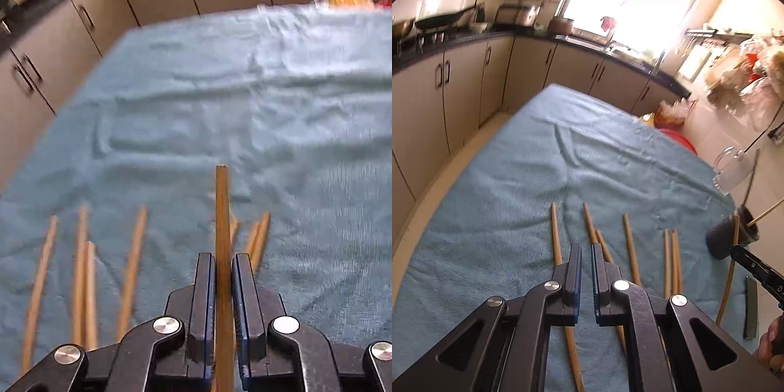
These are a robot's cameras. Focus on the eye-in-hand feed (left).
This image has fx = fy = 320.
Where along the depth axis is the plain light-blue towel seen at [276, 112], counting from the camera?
294 mm
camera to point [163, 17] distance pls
1440 mm
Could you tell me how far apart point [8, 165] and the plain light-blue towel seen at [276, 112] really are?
983 mm
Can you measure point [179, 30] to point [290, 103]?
295 mm
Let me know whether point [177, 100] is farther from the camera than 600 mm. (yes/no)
no
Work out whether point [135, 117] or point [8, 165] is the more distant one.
point [8, 165]
